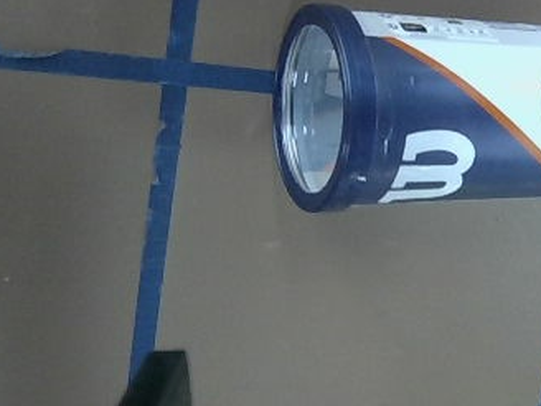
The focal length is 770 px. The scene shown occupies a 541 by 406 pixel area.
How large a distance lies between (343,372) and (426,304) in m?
0.053

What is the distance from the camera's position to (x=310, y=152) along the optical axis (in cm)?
29.6

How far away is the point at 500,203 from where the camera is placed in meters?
0.379

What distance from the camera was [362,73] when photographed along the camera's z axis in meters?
0.255

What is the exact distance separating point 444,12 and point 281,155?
9.8cm

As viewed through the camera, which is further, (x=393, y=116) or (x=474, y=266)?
(x=474, y=266)

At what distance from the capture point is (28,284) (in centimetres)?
31.8

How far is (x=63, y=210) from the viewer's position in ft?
1.021

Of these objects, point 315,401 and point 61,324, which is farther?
point 315,401

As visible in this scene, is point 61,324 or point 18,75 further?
point 61,324

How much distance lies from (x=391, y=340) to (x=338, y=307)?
0.039 m

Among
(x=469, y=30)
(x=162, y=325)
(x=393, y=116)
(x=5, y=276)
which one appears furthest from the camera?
(x=162, y=325)

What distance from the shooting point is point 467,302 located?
0.396 metres

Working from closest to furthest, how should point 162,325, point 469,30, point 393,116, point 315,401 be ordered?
1. point 393,116
2. point 469,30
3. point 162,325
4. point 315,401

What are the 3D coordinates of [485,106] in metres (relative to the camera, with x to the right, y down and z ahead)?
(0.077, -0.035, 0.269)

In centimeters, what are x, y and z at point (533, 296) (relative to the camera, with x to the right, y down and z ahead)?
(14.3, 5.1, 41.0)

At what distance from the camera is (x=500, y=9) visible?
339 mm

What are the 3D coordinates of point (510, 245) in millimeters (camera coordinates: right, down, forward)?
(125, 22, 391)

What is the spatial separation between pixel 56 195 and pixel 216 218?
6.5cm

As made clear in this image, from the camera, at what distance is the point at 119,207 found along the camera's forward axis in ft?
1.042

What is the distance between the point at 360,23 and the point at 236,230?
0.369 ft

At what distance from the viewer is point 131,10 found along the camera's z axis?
291 millimetres

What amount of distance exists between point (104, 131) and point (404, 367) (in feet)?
0.647
